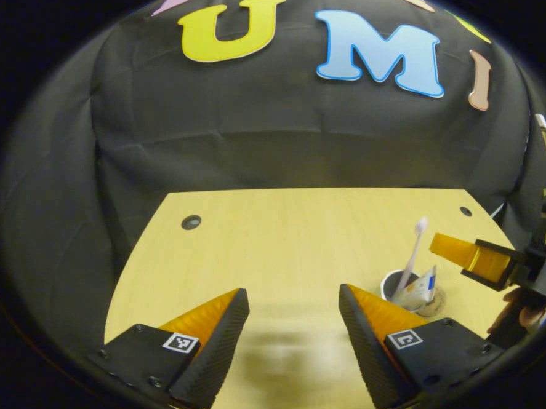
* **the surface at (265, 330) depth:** 27.7 cm
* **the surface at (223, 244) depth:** 46.2 cm
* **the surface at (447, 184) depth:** 60.2 cm
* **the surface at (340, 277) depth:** 36.6 cm
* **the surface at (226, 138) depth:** 60.9 cm
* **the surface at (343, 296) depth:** 13.0 cm
